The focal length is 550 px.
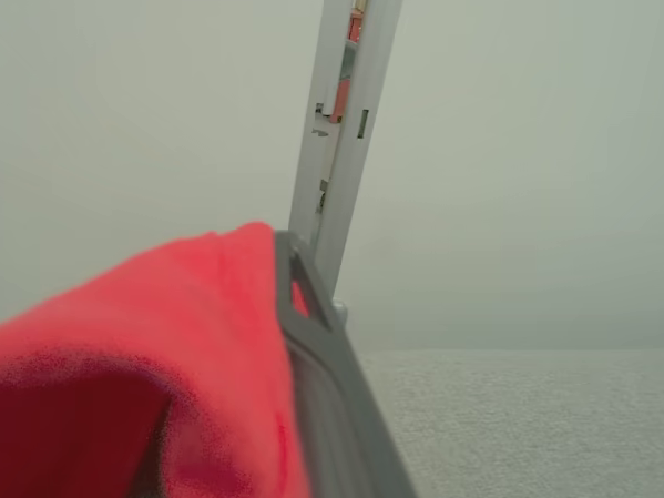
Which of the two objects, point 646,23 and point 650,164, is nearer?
point 646,23

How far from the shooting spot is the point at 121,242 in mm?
628

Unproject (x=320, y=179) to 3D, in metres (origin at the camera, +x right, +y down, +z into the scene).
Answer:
(-0.014, -0.087, 0.677)

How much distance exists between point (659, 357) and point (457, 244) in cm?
26.8

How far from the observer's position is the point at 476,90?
0.668 meters

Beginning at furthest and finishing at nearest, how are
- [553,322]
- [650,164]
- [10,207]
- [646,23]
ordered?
[553,322] → [650,164] → [646,23] → [10,207]

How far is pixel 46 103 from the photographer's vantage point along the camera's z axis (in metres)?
0.533

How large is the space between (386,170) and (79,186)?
1.211ft

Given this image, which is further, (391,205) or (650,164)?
(650,164)

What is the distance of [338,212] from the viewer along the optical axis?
697 mm

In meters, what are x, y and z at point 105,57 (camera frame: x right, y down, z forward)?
(-0.236, -0.201, 0.530)

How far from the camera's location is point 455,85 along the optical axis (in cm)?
65.8

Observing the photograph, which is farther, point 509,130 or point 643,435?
point 509,130

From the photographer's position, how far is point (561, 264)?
32.45 inches

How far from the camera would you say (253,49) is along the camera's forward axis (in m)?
0.571

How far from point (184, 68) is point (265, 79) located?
0.298 feet

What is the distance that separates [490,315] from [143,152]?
0.542m

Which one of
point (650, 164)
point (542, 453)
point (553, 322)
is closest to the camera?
point (542, 453)

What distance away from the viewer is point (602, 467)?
385mm

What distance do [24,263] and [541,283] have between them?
0.699 m

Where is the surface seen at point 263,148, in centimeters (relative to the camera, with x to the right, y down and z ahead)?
(-8.0, -11.8, 62.6)

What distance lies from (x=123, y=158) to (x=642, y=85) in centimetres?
64.9

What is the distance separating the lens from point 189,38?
0.546m
